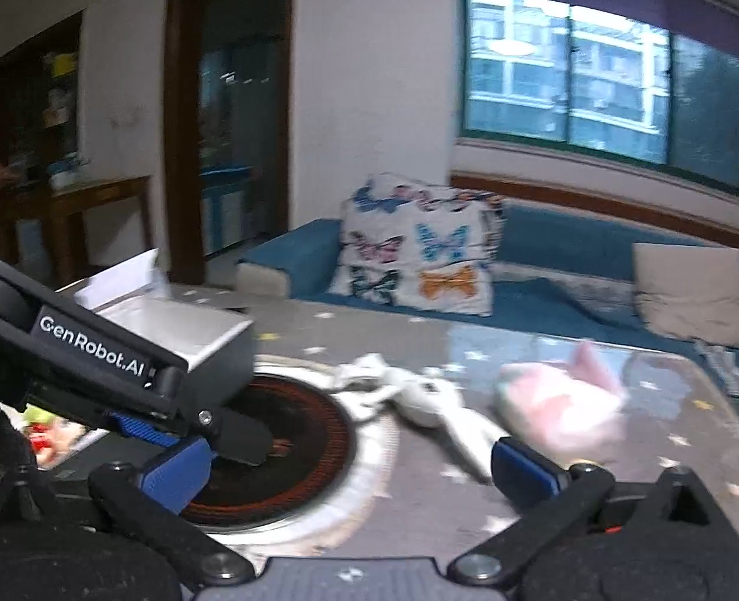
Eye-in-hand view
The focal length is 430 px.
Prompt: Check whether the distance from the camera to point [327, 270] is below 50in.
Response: no

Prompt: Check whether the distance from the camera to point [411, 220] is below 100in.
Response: yes

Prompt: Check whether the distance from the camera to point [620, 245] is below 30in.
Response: no

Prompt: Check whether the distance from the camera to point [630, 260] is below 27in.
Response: no

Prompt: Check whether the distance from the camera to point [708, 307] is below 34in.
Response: no

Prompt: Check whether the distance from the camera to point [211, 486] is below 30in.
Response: yes

